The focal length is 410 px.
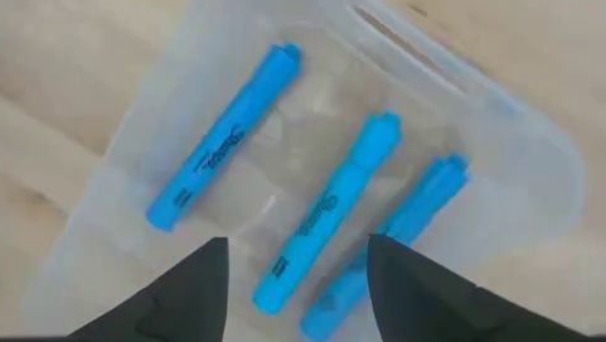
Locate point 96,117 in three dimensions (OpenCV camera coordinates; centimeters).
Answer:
(-12.3, -3.2, 23.2)

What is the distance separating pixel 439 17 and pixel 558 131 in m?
0.08

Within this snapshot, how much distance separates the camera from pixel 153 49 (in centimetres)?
21.9

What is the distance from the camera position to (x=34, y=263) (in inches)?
10.23

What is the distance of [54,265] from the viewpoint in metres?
0.26

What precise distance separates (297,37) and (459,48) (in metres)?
0.08

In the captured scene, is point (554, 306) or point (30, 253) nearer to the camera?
point (554, 306)

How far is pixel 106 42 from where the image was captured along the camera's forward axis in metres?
0.22

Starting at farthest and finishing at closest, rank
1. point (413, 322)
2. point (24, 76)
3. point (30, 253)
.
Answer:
point (30, 253)
point (24, 76)
point (413, 322)

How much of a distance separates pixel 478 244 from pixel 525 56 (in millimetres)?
92

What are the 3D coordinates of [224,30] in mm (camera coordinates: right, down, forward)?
(-41, -73, 212)

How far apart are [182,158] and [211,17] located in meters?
0.08

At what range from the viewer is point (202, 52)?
0.21m

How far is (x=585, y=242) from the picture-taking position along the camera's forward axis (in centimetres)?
20.9

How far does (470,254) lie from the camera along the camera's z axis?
21.7 centimetres

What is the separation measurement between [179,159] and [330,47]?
0.10m

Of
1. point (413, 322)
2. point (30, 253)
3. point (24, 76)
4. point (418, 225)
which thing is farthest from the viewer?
point (30, 253)

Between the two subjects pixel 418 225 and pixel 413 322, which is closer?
pixel 413 322

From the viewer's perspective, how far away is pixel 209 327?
0.253 ft

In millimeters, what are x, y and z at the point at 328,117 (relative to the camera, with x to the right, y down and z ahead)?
(12, -27, 212)

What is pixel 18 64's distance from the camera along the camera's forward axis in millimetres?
233

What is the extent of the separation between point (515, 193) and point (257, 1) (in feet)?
0.52

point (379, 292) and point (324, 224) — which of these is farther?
point (324, 224)
